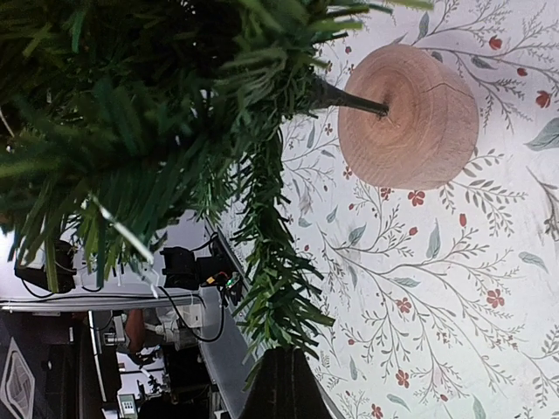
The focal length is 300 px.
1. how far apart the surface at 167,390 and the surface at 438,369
381 centimeters
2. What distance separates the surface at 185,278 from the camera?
59 centimeters
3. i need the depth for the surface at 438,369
20 centimeters
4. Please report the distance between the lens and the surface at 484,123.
17 centimeters
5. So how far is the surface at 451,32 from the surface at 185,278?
60 centimeters
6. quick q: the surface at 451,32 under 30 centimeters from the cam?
yes
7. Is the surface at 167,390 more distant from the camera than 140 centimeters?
yes
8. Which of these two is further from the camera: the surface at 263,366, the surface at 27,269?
the surface at 27,269
